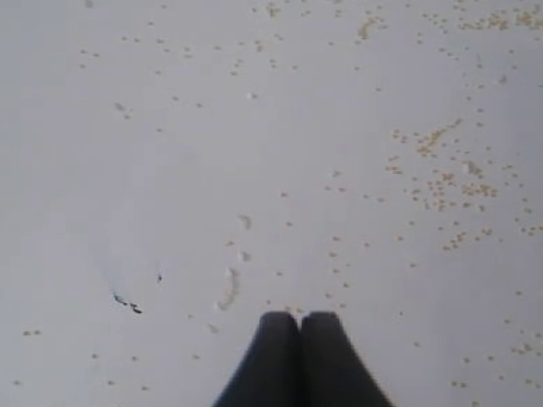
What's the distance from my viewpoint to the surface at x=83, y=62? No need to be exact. about 13 in
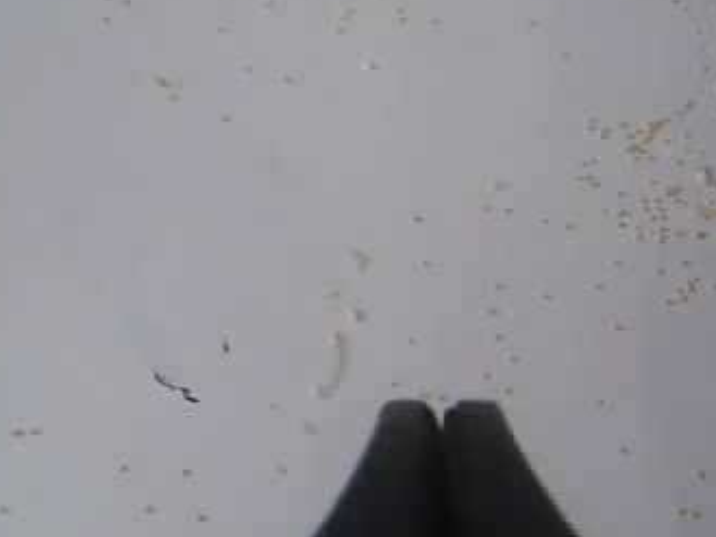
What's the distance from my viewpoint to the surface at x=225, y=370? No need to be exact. about 12 in
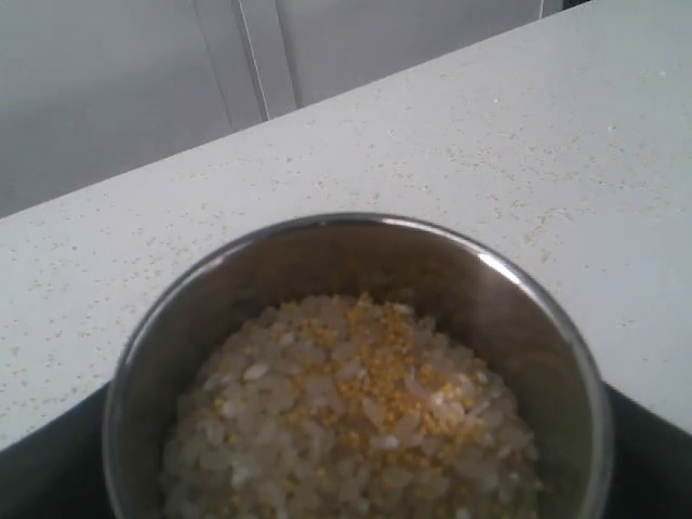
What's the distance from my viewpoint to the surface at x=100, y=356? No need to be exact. about 11 in
